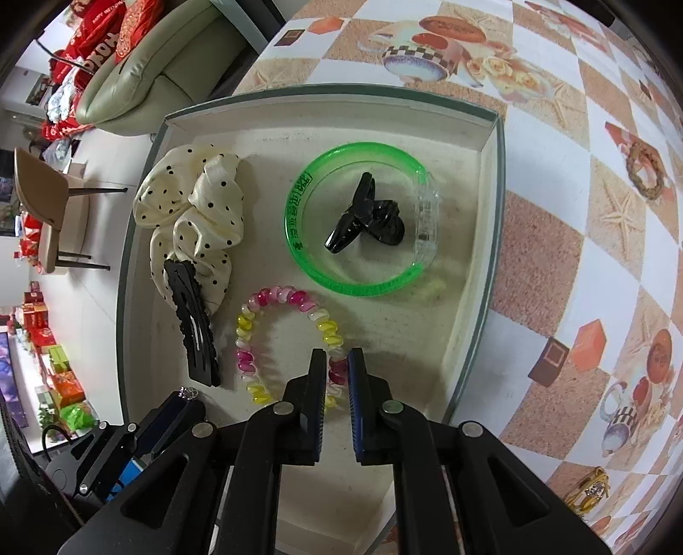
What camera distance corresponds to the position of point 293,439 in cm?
6.7

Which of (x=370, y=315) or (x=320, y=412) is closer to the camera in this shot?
(x=320, y=412)

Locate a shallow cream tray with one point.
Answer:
(483, 205)

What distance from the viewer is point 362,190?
0.117m

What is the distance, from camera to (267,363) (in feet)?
0.462

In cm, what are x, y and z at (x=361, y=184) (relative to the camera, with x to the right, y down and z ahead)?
(1.3, -5.1, 11.8)

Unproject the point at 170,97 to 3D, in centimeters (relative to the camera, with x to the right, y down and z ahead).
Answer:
(-50.6, -59.7, 52.3)

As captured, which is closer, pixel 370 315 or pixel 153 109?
pixel 370 315

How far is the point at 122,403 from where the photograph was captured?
147 mm

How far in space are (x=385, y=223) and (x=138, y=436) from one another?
0.188m

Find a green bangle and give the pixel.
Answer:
(299,239)

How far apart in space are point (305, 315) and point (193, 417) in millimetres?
108

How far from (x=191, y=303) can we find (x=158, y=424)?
0.086 meters

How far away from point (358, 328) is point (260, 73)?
0.674ft

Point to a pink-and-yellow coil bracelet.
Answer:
(273, 299)

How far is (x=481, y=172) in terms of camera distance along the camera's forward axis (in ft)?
0.363

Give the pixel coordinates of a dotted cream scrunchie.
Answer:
(188, 205)

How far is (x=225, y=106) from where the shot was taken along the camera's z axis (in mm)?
122

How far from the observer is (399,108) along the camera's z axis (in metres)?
0.102

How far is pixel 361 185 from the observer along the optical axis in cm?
11.8

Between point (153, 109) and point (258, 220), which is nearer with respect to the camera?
point (258, 220)

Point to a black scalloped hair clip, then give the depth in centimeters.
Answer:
(192,325), 14.0 centimeters

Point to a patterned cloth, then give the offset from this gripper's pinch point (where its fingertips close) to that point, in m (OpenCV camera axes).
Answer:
[555, 256], offset (0.118, -0.055, -0.026)
